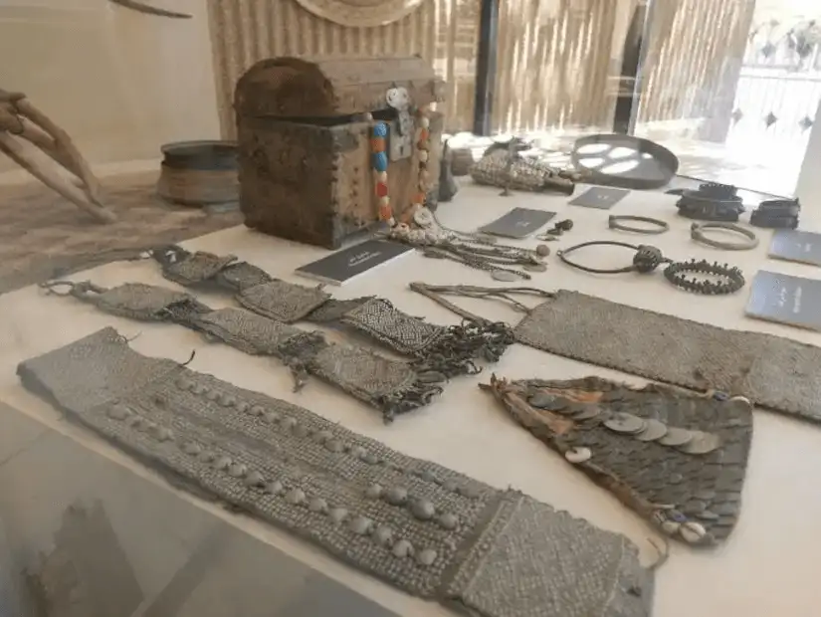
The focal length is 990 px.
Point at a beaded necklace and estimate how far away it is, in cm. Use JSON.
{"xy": [383, 165], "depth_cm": 121.0}
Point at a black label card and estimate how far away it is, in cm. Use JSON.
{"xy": [518, 223], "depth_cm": 130.9}
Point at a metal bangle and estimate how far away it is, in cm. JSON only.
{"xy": [639, 259], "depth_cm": 111.7}
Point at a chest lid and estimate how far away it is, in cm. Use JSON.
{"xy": [331, 86], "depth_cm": 113.5}
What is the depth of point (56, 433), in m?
0.826
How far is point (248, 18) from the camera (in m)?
1.530
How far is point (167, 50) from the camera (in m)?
1.378
